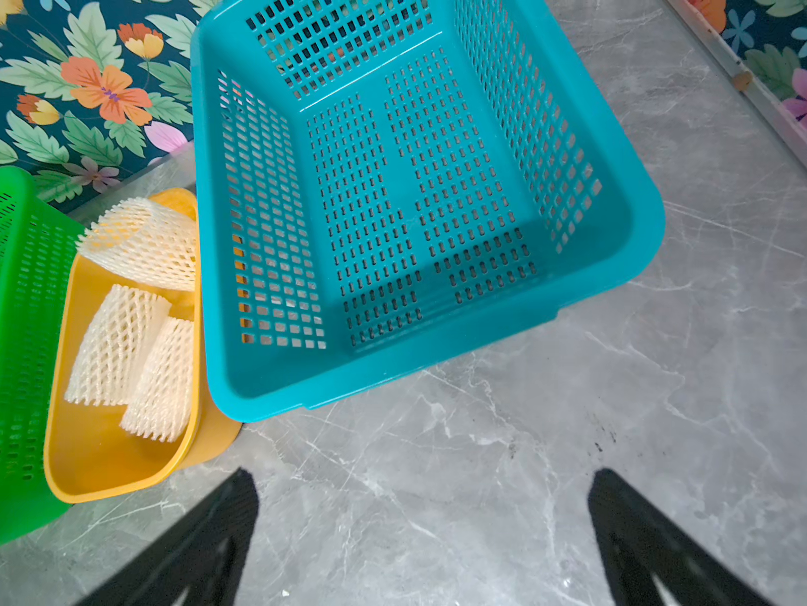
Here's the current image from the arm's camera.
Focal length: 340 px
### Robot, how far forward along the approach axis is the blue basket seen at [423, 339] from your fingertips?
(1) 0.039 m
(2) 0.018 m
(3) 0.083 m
(3)

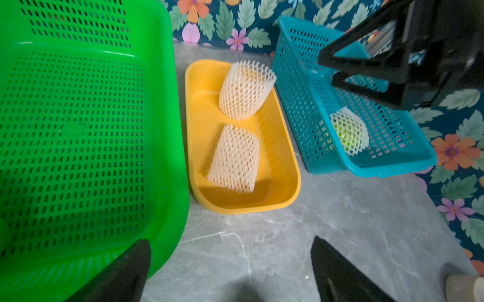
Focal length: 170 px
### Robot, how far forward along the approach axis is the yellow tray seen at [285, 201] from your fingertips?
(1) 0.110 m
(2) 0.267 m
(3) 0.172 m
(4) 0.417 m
(1)

